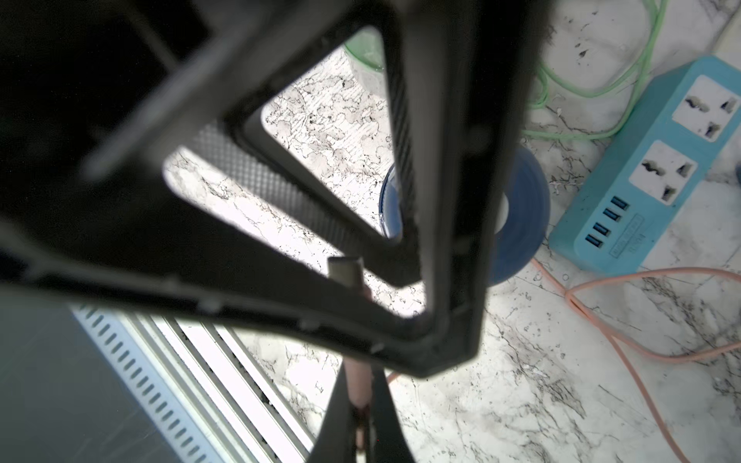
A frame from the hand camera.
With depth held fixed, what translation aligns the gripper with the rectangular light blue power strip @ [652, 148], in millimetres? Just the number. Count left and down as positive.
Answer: [-213, -49]
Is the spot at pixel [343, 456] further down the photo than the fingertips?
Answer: yes
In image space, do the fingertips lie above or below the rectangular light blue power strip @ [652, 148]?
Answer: below
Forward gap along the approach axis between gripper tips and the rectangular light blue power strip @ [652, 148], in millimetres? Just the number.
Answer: 132
